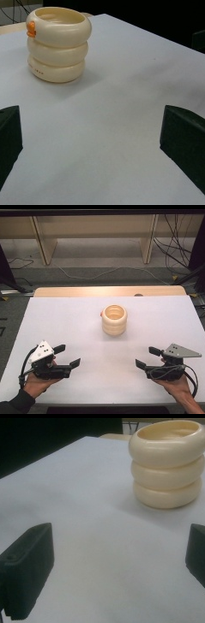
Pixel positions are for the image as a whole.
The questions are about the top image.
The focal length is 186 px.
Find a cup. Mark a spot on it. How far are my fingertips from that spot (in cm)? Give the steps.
Where the fingertips would meet: at (92, 114), depth ≈ 11.4 cm
Cup: at (58, 42), depth ≈ 26.7 cm
Ahead = object depth - fingertip depth = 26.7 - 11.4 = 15.3 cm
Right of the fingertips ≈ -3.6 cm
Down from the fingertips ≈ -9.5 cm
Total distance = sqrt(ahead^2 + right^2 + down^2) = sqrt(15.3^2 + (-3.6)^2 + (-9.5)^2) = 18.4 cm
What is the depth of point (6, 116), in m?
0.081
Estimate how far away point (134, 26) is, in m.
0.594
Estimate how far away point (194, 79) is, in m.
0.393
